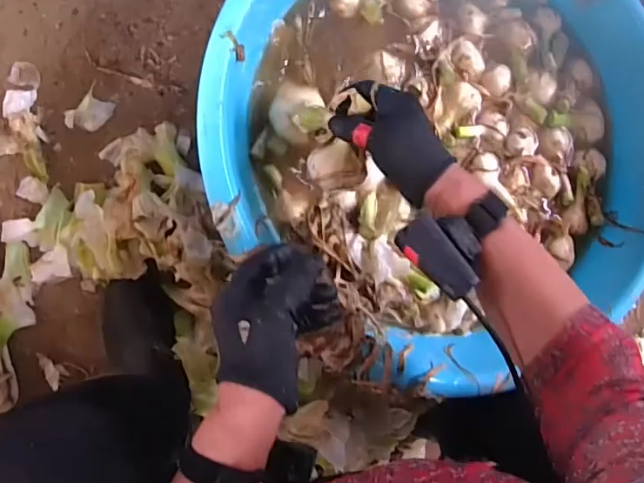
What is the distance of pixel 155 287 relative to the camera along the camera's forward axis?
0.649m

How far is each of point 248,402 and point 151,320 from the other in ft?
1.106

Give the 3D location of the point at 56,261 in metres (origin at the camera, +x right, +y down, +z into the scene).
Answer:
(-0.322, 0.032, 0.600)

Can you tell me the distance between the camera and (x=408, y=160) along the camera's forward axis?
1.379 feet

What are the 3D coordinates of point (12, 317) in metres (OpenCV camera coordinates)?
(-0.409, 0.113, 0.628)

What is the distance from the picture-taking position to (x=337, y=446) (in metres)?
0.603

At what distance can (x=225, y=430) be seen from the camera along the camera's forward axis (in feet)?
1.100

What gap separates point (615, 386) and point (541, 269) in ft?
0.345

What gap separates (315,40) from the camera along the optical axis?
567 millimetres

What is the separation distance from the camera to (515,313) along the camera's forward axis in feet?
1.242

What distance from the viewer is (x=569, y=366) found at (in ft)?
1.128

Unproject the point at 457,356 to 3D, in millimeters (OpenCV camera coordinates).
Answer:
(145, 125, 556)

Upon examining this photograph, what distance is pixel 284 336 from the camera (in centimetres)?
34.4

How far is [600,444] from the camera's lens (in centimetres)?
26.9
